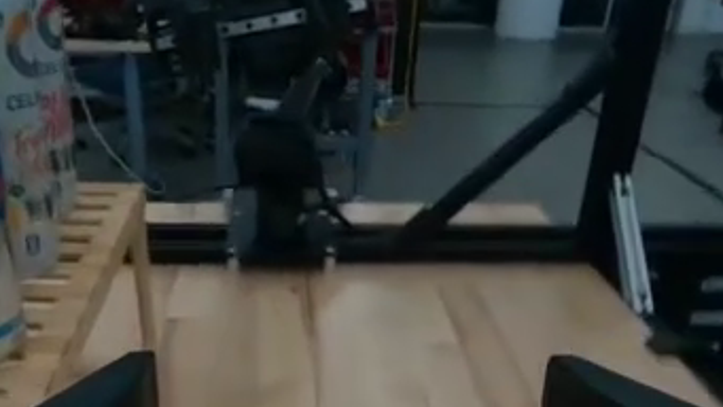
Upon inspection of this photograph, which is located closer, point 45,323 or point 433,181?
point 45,323

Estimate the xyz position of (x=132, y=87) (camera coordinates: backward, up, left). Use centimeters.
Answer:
(-281.6, 47.4, 94.6)

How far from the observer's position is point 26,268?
0.35 m

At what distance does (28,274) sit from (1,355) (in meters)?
0.08

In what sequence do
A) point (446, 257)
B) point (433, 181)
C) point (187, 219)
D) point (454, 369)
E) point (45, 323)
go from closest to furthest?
point (45, 323) < point (454, 369) < point (446, 257) < point (187, 219) < point (433, 181)

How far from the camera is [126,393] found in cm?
8.4

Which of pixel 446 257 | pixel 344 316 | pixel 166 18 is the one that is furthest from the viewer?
pixel 446 257

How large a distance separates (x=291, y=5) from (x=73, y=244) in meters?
0.27

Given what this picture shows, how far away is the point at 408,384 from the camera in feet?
1.89

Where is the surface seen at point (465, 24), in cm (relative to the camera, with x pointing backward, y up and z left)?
(-560.9, 138.4, -79.5)

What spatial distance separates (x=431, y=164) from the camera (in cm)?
378.5

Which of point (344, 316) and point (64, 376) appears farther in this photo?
point (344, 316)

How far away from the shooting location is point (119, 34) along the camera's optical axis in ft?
8.69

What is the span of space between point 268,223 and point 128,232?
31.5cm

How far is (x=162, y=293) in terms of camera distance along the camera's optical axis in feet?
2.27

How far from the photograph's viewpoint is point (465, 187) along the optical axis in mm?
794

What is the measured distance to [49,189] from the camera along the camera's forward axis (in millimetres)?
363

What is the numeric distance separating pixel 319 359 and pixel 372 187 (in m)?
2.80

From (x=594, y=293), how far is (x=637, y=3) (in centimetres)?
29.9

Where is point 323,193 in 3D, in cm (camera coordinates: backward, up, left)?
(-76.4, 0.9, 4.4)

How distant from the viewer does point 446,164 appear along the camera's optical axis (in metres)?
3.81

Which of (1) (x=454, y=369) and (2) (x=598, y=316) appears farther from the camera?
(2) (x=598, y=316)

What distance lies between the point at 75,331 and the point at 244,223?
461 mm
